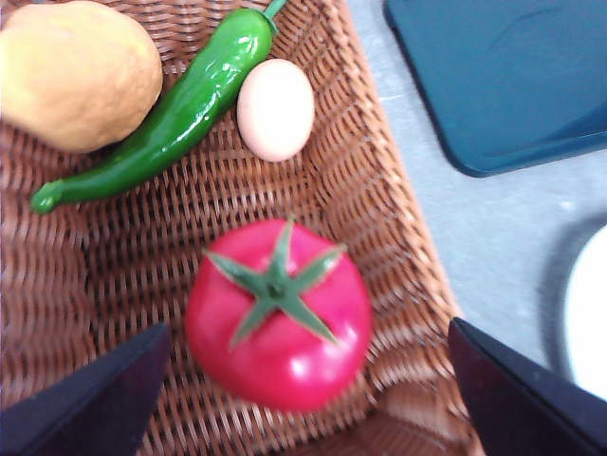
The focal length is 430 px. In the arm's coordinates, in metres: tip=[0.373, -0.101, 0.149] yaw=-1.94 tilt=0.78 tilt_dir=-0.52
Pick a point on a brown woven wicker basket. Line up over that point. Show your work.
Brown woven wicker basket: at (379, 203)
Spot straight below the gripper: (297, 353)
Error right in the image ≈ 0.044 m
Error up in the image ≈ 0.076 m
Image right, in the arm's axes = (cos(yaw), sin(yaw)) = (cos(-1.94), sin(-1.94)) = (-0.361, -0.933)
Image up, in the arm's axes = (-sin(yaw), cos(yaw)) = (0.933, -0.361)
Move = error right * image right + error up * image up = 0.044 * (-0.361, -0.933) + 0.076 * (0.933, -0.361) = (0.055, -0.068) m
Goal = tip + move = (0.373, -0.101) + (0.055, -0.068) = (0.428, -0.169) m
Distance to move = sqrt(0.055^2 + (-0.068)^2) = 0.087 m
Lined up already (within 0.02 m)? 0.087 >= 0.02, so no
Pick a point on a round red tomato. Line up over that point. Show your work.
Round red tomato: at (277, 318)
Spot straight below the gripper: (297, 353)
Error right in the image ≈ -0.008 m
Error up in the image ≈ 0.013 m
Image right, in the arm's axes = (cos(yaw), sin(yaw)) = (cos(-1.94), sin(-1.94)) = (-0.361, -0.933)
Image up, in the arm's axes = (-sin(yaw), cos(yaw)) = (0.933, -0.361)
Move = error right * image right + error up * image up = -0.008 * (-0.361, -0.933) + 0.013 * (0.933, -0.361) = (0.015, 0.003) m
Goal = tip + move = (0.373, -0.101) + (0.015, 0.003) = (0.388, -0.098) m
Distance to move = sqrt(0.015^2 + 0.003^2) = 0.015 m
Lined up already (within 0.02 m)? 0.015 < 0.02, so yes
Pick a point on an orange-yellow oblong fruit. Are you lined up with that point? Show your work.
Orange-yellow oblong fruit: at (77, 71)
Spot straight below the gripper: (297, 353)
Error right in the image ≈ -0.097 m
Error up in the image ≈ 0.115 m
Image right, in the arm's axes = (cos(yaw), sin(yaw)) = (cos(-1.94), sin(-1.94)) = (-0.361, -0.933)
Image up, in the arm's axes = (-sin(yaw), cos(yaw)) = (0.933, -0.361)
Move = error right * image right + error up * image up = -0.097 * (-0.361, -0.933) + 0.115 * (0.933, -0.361) = (0.142, 0.049) m
Goal = tip + move = (0.373, -0.101) + (0.142, 0.049) = (0.515, -0.052) m
Distance to move = sqrt(0.142^2 + 0.049^2) = 0.150 m
Lined up (within 0.02 m)? 0.150 >= 0.02, so no
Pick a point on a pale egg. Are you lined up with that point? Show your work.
Pale egg: at (276, 108)
Spot straight below the gripper: (297, 353)
Error right in the image ≈ -0.010 m
Error up in the image ≈ 0.130 m
Image right, in the arm's axes = (cos(yaw), sin(yaw)) = (cos(-1.94), sin(-1.94)) = (-0.361, -0.933)
Image up, in the arm's axes = (-sin(yaw), cos(yaw)) = (0.933, -0.361)
Move = error right * image right + error up * image up = -0.010 * (-0.361, -0.933) + 0.130 * (0.933, -0.361) = (0.125, -0.038) m
Goal = tip + move = (0.373, -0.101) + (0.125, -0.038) = (0.498, -0.139) m
Distance to move = sqrt(0.125^2 + (-0.038)^2) = 0.131 m
Lined up (within 0.02 m)? 0.131 >= 0.02, so no
